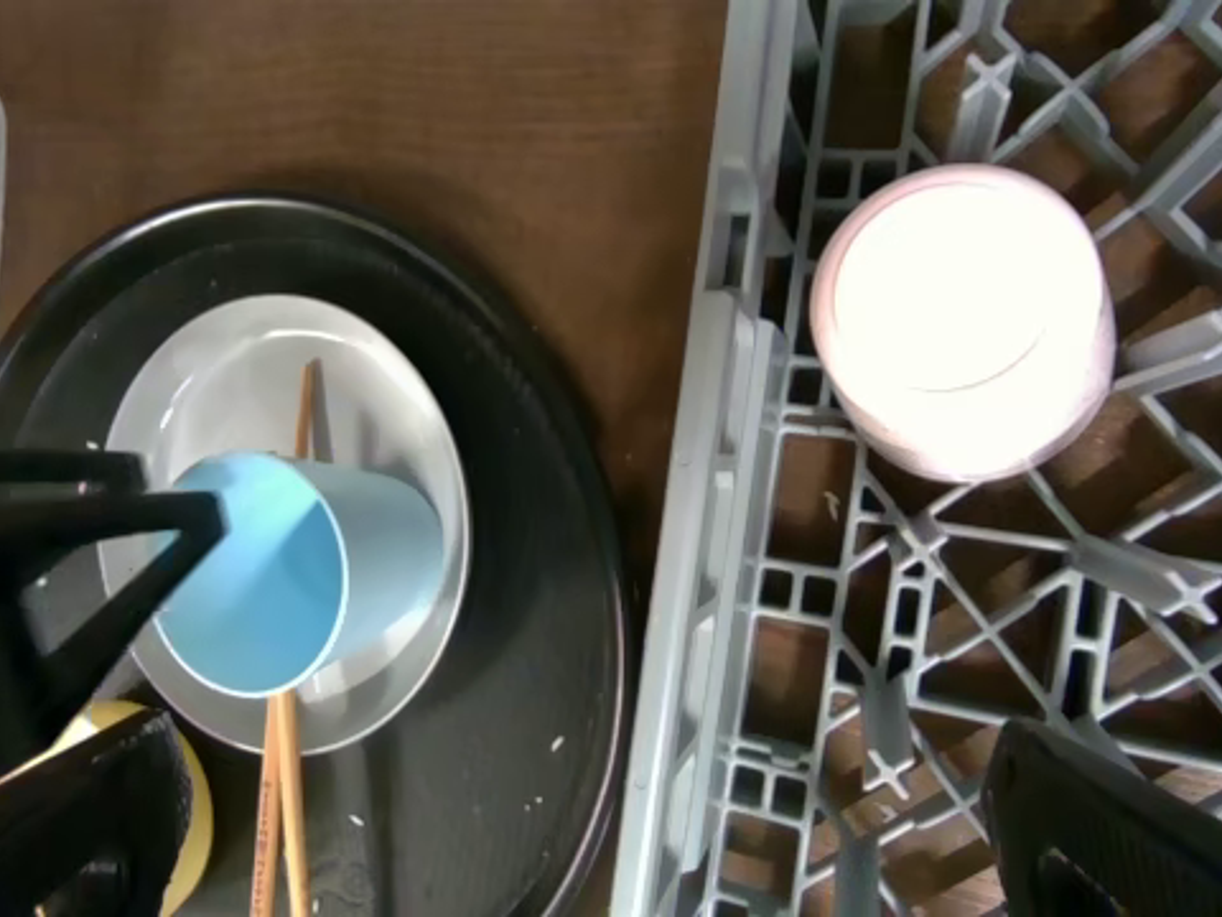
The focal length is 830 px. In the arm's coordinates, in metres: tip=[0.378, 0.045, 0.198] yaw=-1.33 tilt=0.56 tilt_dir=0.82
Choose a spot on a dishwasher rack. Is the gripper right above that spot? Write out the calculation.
Dishwasher rack: pixel (785, 587)
Going straight down, the gripper lands at: (755, 588)
Error right in the image ≈ 0.006 m
Error up in the image ≈ -0.001 m
Image right, in the arm's axes = (cos(yaw), sin(yaw)) = (cos(-1.33), sin(-1.33)) = (0.238, -0.971)
Image up, in the arm's axes = (-sin(yaw), cos(yaw)) = (0.971, 0.238)
Move = error right × image right + error up × image up = 0.006 × (0.238, -0.971) + (-0.001) × (0.971, 0.238) = (0.000, -0.006) m
New position = tip + move = (0.378, 0.045) + (0.000, -0.006) = (0.378, 0.039) m
Distance to move = √(0.000² + (-0.006)²) = 0.006 m
Lined up (within 0.02 m)? 0.006 < 0.02, so yes
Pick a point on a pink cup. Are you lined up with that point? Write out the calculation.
Pink cup: pixel (963, 317)
Going straight down, the gripper lands at: (755, 588)
Error right in the image ≈ 0.051 m
Error up in the image ≈ 0.067 m
Image right, in the arm's axes = (cos(yaw), sin(yaw)) = (cos(-1.33), sin(-1.33)) = (0.238, -0.971)
Image up, in the arm's axes = (-sin(yaw), cos(yaw)) = (0.971, 0.238)
Move = error right × image right + error up × image up = 0.051 × (0.238, -0.971) + 0.067 × (0.971, 0.238) = (0.077, -0.034) m
New position = tip + move = (0.378, 0.045) + (0.077, -0.034) = (0.455, 0.011) m
Distance to move = √(0.077² + (-0.034)²) = 0.084 m
Lined up (within 0.02 m)? 0.084 ≥ 0.02, so no
